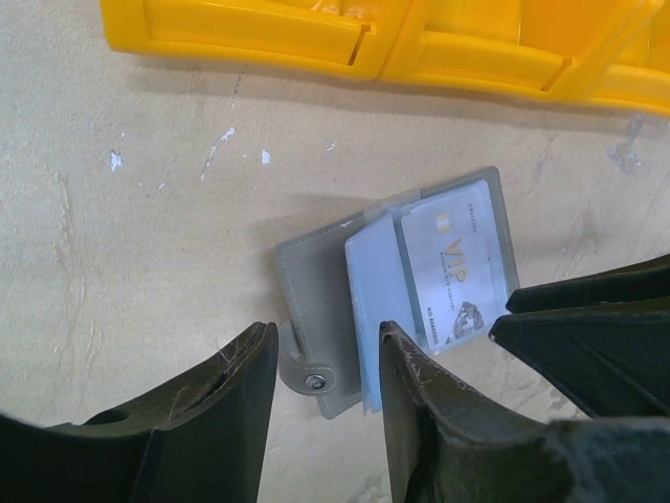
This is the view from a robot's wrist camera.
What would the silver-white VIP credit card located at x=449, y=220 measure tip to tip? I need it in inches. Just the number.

3.6

